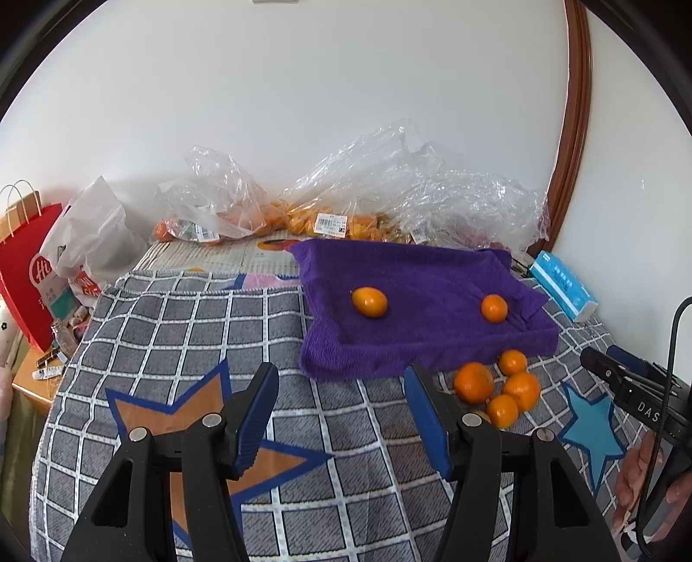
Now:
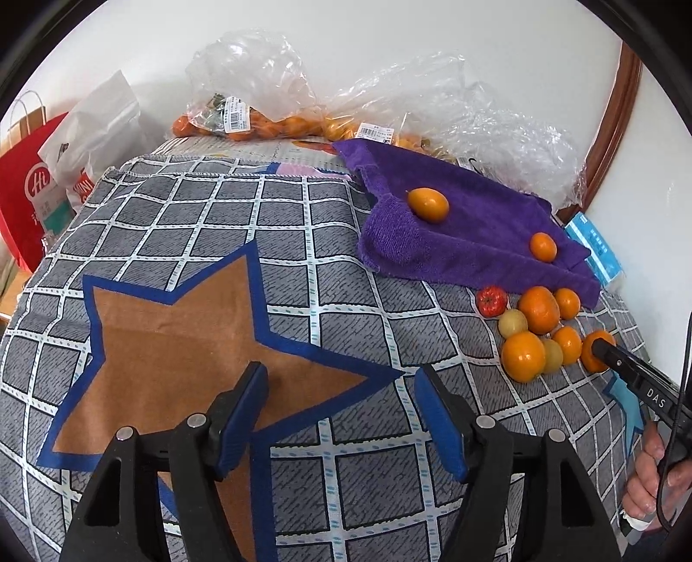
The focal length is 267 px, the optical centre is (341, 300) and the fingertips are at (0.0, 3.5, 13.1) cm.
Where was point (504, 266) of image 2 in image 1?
[432, 354]
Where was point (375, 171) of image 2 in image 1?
[316, 286]
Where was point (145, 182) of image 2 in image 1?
[138, 301]
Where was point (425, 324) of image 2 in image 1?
[354, 418]
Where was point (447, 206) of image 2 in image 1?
[385, 302]
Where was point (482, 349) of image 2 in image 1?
[408, 429]
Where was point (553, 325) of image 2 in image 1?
[485, 396]
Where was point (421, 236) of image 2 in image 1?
[344, 352]
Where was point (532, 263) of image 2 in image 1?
[464, 343]
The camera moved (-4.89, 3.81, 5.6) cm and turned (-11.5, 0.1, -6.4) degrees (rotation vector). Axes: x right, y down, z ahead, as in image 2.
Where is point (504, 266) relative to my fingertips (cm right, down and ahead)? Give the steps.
In image 1: (432, 354)
Lens distortion: too large to triangulate
Estimated depth: about 17.9 cm
Right of the camera: about 12.8 cm
Down from the camera: about -2.7 cm
From the fingertips = (right, down, depth) - fingertips = (12.8, -2.7, 17.9) - (0.0, 3.5, 13.1) = (12.8, -6.2, 4.8) cm
Between the fingers? no
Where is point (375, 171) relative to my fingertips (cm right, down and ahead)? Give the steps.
In image 1: (316, 286)
Lens distortion: too large to triangulate
Estimated depth: about 20.5 cm
Right of the camera: about 2.9 cm
Down from the camera: about -10.9 cm
From the fingertips = (right, down, depth) - fingertips = (2.9, -10.9, 20.5) - (0.0, 3.5, 13.1) = (2.9, -14.4, 7.4) cm
Between the fingers? no
